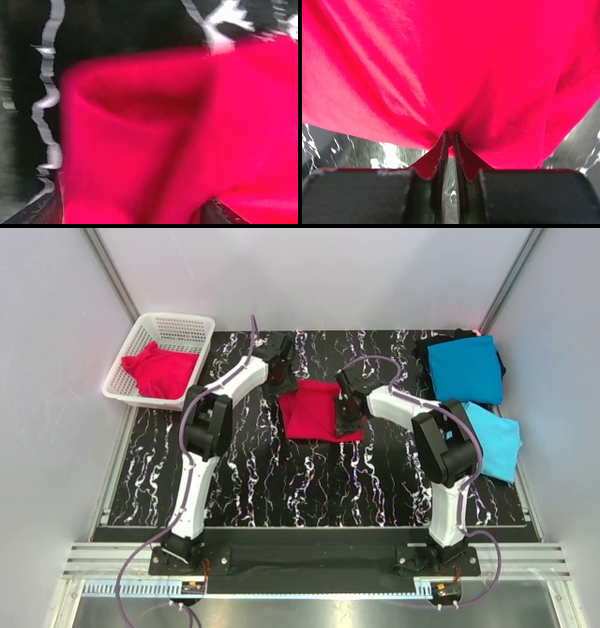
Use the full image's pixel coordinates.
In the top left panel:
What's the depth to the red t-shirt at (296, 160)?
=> Around 15.3 cm.
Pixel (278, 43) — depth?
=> Around 14.6 cm.
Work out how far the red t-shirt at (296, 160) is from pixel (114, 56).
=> Around 7.9 cm.
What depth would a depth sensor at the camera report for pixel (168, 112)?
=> Around 14.0 cm.
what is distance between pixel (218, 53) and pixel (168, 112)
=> Around 2.6 cm.
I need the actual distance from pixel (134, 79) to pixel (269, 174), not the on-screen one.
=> Around 6.4 cm.
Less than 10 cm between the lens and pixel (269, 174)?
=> No.
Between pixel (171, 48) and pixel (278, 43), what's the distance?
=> Around 3.9 cm.
